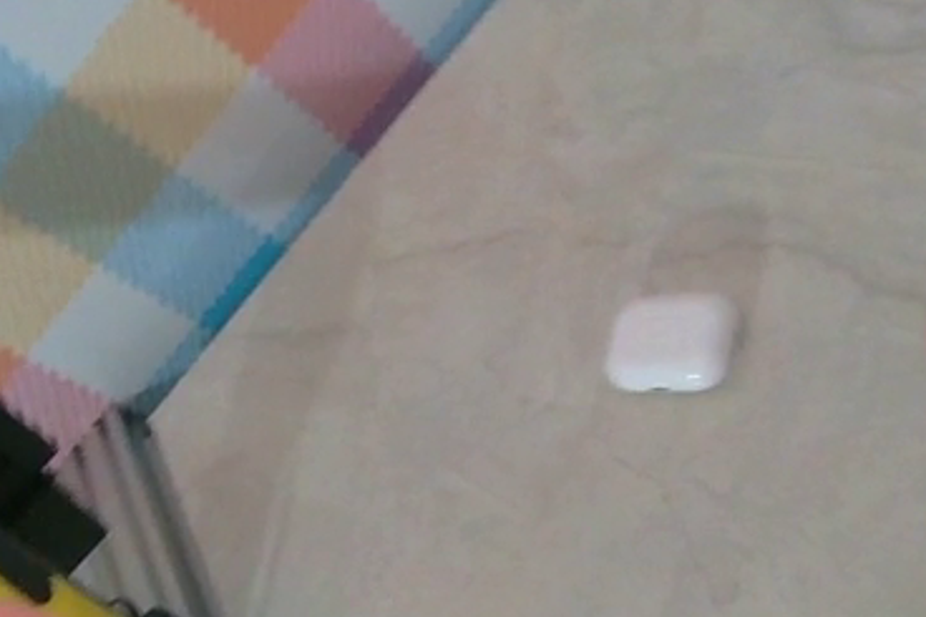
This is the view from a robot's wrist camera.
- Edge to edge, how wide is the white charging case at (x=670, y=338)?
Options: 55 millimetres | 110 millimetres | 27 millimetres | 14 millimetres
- 55 millimetres
